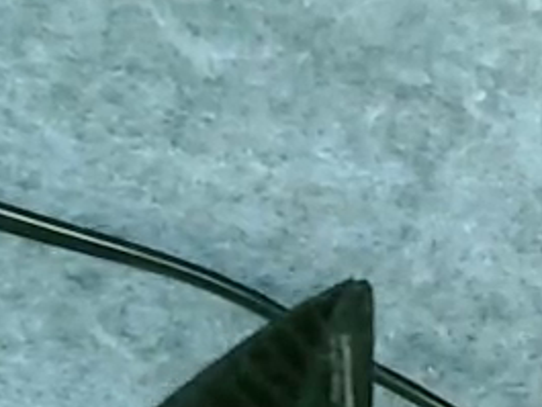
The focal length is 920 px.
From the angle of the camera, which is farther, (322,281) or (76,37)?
(322,281)

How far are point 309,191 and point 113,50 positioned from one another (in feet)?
0.126

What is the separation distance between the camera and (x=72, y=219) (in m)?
0.168

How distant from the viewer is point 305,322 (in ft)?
0.396

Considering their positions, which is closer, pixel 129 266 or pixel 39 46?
pixel 39 46

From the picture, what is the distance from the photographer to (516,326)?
0.169 m

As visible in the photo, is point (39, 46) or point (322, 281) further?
point (322, 281)

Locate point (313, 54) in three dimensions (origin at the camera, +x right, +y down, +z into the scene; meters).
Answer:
(0.006, -0.023, 0.142)

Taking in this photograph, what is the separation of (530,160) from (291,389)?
0.062 metres

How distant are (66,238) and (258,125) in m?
0.040

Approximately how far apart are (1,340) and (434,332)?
0.081 meters

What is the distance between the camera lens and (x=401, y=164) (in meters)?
0.151

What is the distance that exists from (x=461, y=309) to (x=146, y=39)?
0.241 ft

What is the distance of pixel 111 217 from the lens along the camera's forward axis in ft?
0.546

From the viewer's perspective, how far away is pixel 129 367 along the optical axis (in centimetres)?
18.8

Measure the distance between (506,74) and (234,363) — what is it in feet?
0.202

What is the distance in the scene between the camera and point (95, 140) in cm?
15.7

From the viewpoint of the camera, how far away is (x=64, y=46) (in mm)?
148

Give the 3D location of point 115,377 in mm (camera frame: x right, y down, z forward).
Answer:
(-29, 33, 190)

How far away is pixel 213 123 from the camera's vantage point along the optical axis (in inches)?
5.98

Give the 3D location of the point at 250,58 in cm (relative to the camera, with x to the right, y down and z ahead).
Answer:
(-0.3, -2.2, 14.4)
